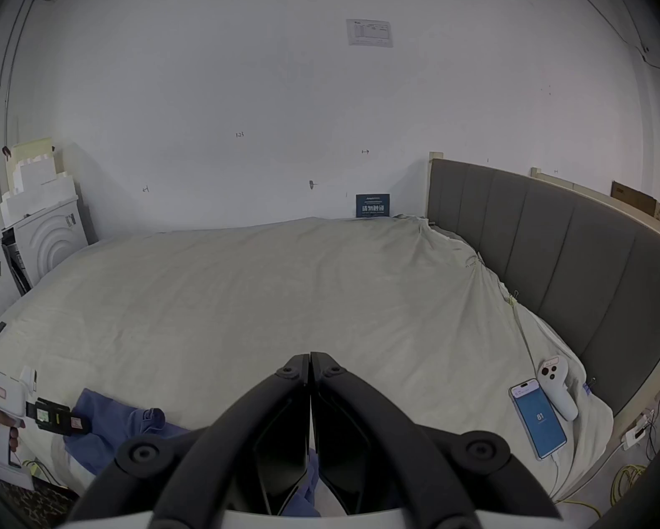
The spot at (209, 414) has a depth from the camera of 0.30 metres.
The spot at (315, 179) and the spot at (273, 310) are 0.79 metres apart.
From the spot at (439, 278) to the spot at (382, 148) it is 0.77 metres.
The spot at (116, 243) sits 0.96 metres from the camera.
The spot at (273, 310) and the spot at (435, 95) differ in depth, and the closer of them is the spot at (273, 310).
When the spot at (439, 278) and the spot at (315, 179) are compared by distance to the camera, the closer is the spot at (439, 278).
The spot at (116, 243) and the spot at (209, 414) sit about 1.25 metres from each other.
